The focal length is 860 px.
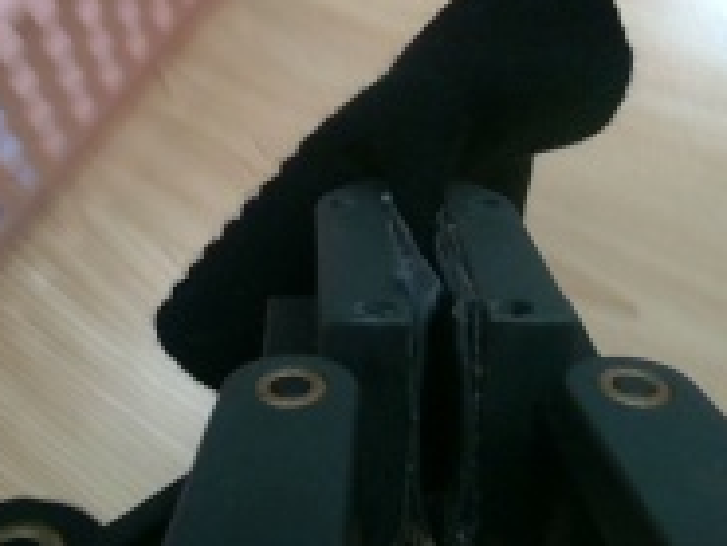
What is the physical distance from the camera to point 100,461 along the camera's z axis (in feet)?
0.800

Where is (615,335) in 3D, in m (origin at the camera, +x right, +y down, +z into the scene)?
(0.075, 0.018, 0.261)

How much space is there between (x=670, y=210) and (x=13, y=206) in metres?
0.208

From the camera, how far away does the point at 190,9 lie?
0.301 meters

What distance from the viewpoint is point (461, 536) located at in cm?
8.4

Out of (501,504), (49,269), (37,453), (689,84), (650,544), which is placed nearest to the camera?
(650,544)

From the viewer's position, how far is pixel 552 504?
0.082 meters

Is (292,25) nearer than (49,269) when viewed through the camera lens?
No

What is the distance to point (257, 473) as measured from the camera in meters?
0.063

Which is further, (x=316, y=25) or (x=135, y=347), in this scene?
(x=316, y=25)

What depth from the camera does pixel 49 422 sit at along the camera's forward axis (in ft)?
0.815

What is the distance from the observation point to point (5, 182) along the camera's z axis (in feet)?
0.818

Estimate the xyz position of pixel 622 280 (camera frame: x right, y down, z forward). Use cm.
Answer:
(8.0, 0.2, 26.9)

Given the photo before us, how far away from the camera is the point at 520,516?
3.26 inches

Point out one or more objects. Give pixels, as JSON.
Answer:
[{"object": "black cloth", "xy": [493, 92]}]

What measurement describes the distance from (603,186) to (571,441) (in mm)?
224

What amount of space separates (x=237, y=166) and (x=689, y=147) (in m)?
0.153
